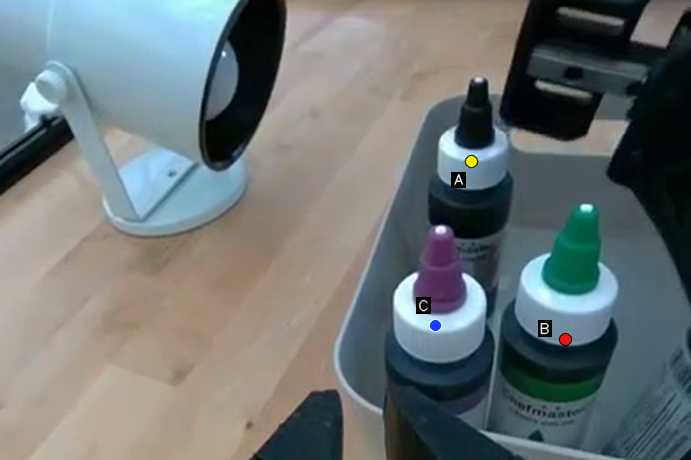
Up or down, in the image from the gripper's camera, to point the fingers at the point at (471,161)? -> Up.
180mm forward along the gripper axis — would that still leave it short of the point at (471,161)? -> No.
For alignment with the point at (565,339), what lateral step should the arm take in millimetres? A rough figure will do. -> Right 66mm.
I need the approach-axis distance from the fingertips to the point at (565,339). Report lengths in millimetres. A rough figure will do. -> 56mm.
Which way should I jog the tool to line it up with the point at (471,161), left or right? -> Right.
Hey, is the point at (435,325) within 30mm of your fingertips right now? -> No.
